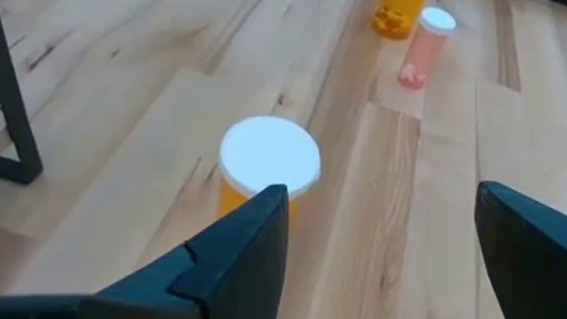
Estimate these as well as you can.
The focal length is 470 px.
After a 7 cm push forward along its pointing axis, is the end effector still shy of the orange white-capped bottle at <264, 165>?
Yes.
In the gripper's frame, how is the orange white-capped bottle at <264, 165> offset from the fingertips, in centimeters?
4.3 cm left, 3.2 cm down, 9.0 cm forward.
